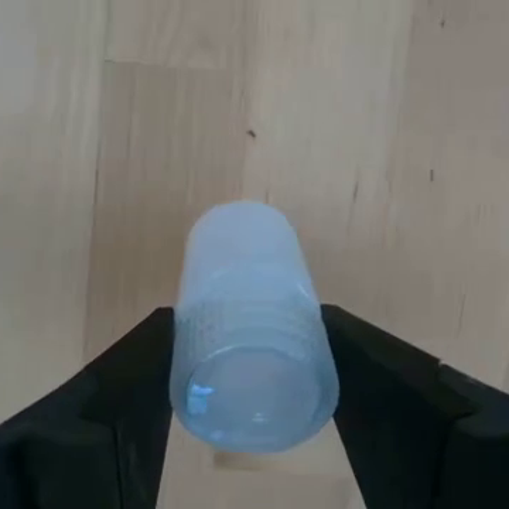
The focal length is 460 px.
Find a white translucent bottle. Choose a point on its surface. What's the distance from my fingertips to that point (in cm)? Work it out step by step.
Where the fingertips would meet: at (252, 330), depth ≈ 10.9 cm
White translucent bottle: at (255, 381), depth ≈ 8.5 cm
Forward = object depth − fingertip depth = 8.5 − 10.9 = -2.4 cm
Right of the fingertips ≈ -0.2 cm
Down from the fingertips ≈ 0.5 cm
Total distance = √(forward² + right² + down²) = √((-2.4)² + (-0.2)² + 0.5²) = 2.5 cm
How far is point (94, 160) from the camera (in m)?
0.149
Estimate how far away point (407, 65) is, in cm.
14.3
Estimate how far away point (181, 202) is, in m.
0.150
